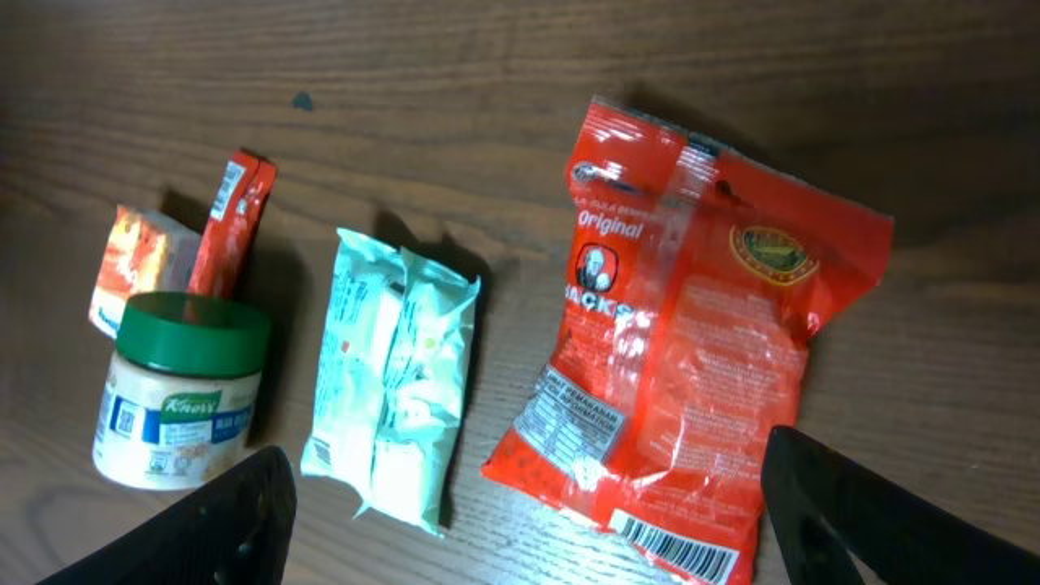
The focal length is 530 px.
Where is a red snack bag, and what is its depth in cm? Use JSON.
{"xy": [723, 257], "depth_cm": 17.1}
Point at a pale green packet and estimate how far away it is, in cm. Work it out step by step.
Location: (402, 301)
Opposite edges: (371, 505), (411, 253)
Span in the image = sqrt((411 - 371)**2 + (505 - 253)**2) = 255 px
Physical span ~ 11.6 cm
Depth = focal length * physical span / span in the image = 530 * 11.6 / 255 = 24.1 cm
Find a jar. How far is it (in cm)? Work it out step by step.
Location: (179, 398)
Opposite edges: (159, 487), (201, 297)
Span in the image = sqrt((201 - 159)**2 + (487 - 297)**2) = 195 px
Physical span ~ 9.3 cm
Depth = focal length * physical span / span in the image = 530 * 9.3 / 195 = 25.3 cm
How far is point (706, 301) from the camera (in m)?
0.168
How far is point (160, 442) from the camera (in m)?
0.239
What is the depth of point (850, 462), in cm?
7.7
